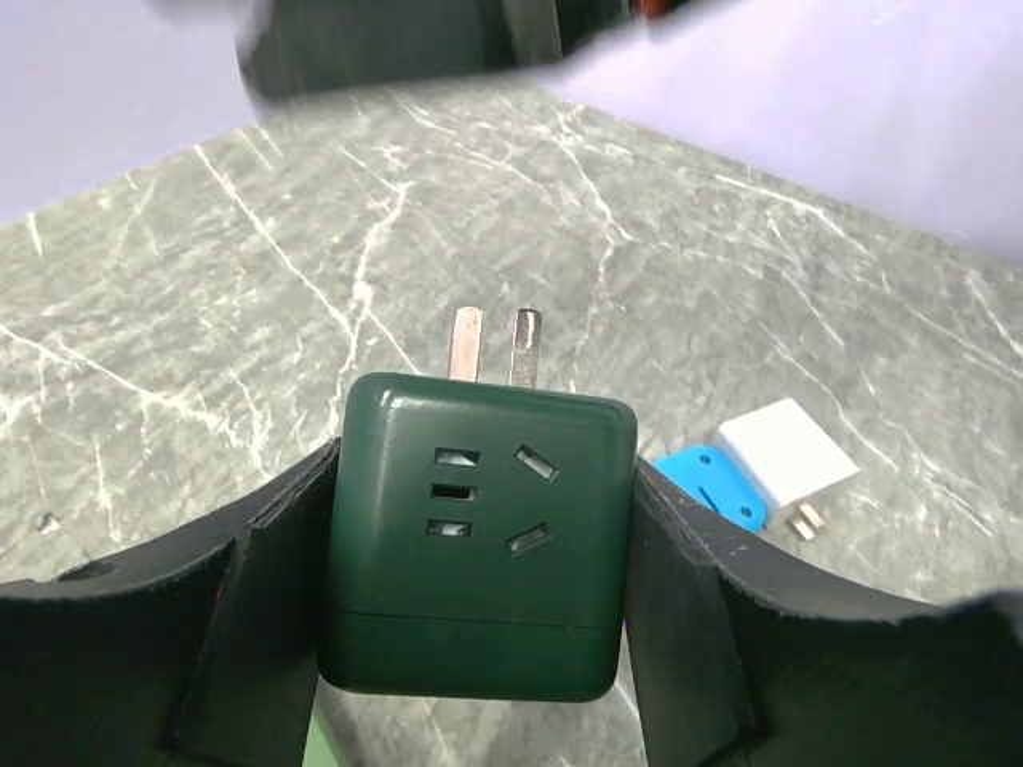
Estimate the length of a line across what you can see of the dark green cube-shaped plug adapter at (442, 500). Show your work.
Real span ≈ 5.4 cm
Opposite edges: (336, 492), (629, 516)
Apparent span = √((629 − 336)² + (516 − 492)²) = 294 px
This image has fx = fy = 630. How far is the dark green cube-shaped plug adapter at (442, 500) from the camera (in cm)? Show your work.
Depth = focal length × real span / apparent span = 630 × 5.4 / 294 = 11.6 cm
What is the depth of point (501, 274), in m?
0.470
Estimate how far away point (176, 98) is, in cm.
54.9
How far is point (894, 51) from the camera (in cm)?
49.3
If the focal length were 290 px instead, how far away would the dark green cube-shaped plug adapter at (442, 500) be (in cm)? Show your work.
Depth = focal length × real span / apparent span = 290 × 5.4 / 294 = 5.3 cm
